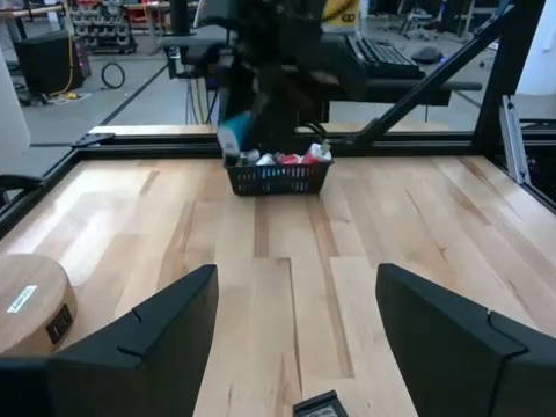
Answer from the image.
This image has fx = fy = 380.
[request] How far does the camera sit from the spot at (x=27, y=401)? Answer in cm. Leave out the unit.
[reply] 3.5
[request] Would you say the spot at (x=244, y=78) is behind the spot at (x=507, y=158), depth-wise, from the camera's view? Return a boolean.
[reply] false
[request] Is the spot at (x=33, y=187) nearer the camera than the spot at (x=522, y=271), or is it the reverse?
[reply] spot at (x=522, y=271)
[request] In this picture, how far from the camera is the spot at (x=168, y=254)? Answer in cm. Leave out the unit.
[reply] 43.2
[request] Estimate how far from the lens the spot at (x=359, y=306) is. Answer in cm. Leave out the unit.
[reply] 36.4
